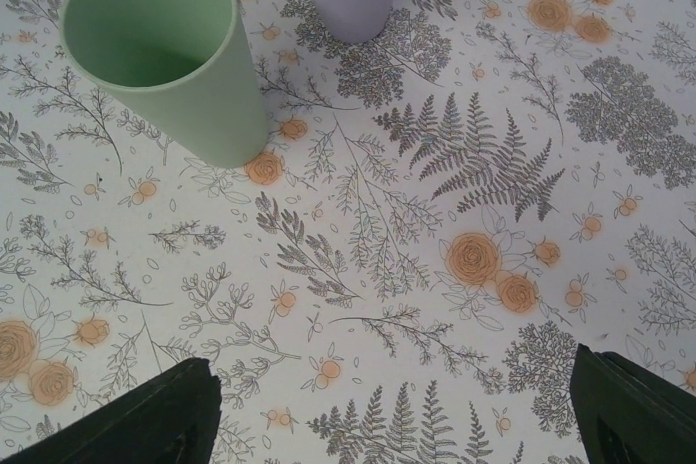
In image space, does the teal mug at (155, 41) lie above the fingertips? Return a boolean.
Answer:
true
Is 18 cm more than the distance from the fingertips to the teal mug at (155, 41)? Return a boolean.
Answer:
false
